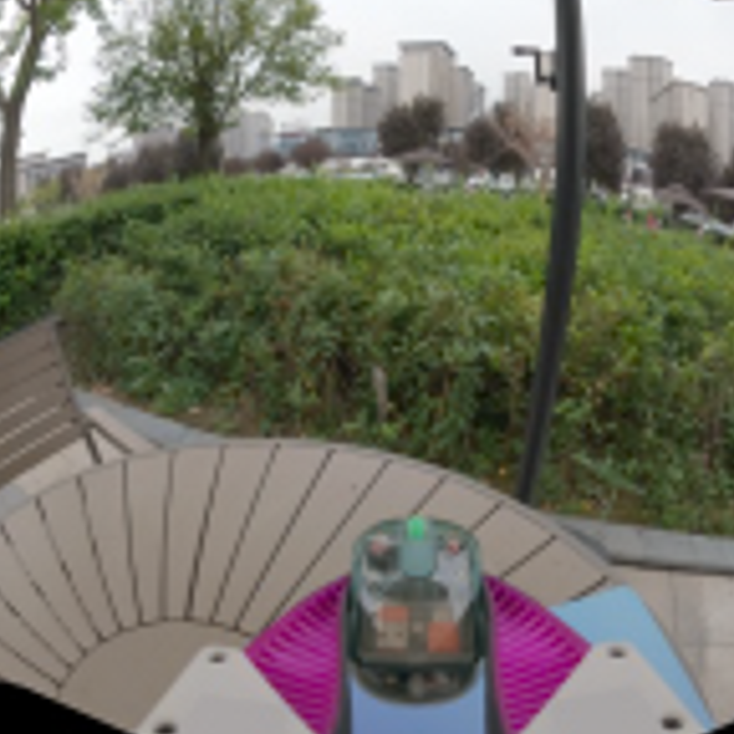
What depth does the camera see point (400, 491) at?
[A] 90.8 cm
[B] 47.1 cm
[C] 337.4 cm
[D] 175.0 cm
B
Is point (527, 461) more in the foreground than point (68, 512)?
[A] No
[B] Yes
A
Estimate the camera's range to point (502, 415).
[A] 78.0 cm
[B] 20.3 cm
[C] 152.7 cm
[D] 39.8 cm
C
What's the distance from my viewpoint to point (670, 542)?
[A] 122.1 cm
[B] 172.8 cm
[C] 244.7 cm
A
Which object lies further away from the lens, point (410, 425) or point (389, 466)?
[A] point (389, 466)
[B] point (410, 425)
B
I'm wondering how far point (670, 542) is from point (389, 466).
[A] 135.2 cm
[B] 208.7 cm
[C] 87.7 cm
A
